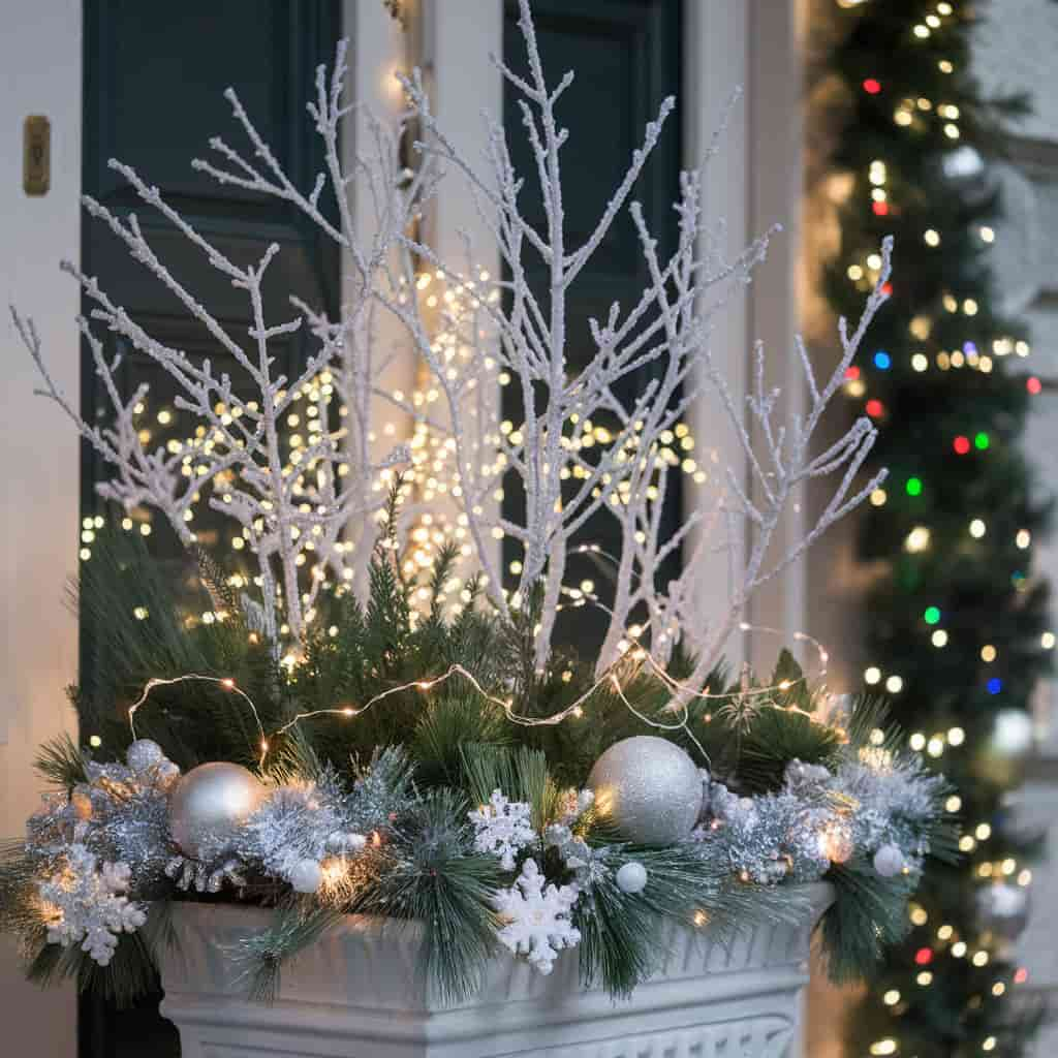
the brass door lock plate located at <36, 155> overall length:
0.07 m
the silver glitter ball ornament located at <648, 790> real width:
0.08 m
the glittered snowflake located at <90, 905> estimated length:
0.09 m
